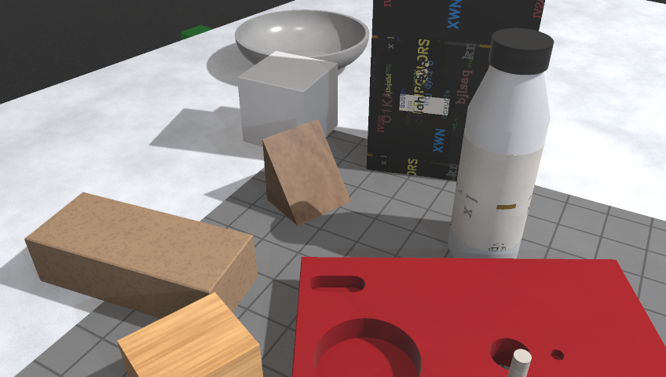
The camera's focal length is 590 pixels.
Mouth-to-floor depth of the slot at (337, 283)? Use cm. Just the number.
0.9
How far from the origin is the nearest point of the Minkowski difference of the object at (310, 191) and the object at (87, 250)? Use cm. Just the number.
5.3
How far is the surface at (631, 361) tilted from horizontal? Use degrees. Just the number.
0
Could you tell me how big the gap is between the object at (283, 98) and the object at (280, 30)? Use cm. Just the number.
4.0
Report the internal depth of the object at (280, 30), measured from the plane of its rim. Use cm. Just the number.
3.3
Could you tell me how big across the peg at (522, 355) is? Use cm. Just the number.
0.6
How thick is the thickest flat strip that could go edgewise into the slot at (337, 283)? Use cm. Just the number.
1.2
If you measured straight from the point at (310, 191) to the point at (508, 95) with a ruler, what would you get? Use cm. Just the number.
15.3
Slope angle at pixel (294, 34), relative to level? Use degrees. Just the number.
39
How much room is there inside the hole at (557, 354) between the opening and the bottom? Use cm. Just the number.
0.4
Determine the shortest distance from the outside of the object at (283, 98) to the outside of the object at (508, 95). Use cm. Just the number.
13.5
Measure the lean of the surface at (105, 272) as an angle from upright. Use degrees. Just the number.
0
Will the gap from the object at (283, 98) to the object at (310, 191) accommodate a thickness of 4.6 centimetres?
No.
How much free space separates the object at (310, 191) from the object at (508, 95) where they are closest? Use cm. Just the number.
7.3
